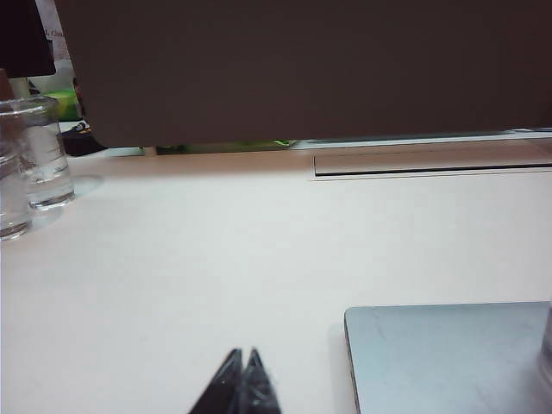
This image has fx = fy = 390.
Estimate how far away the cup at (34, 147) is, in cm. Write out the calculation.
Physical span ≈ 15.5 cm
Opposite edges: (25, 98), (46, 208)
Apparent span = √((46 − 25)² + (208 − 98)²) = 112 px
Depth = focal length × physical span / apparent span = 390 × 15.5 / 112 = 54.0 cm
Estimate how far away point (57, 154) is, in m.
0.573
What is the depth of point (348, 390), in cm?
27.5
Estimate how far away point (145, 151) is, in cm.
77.6
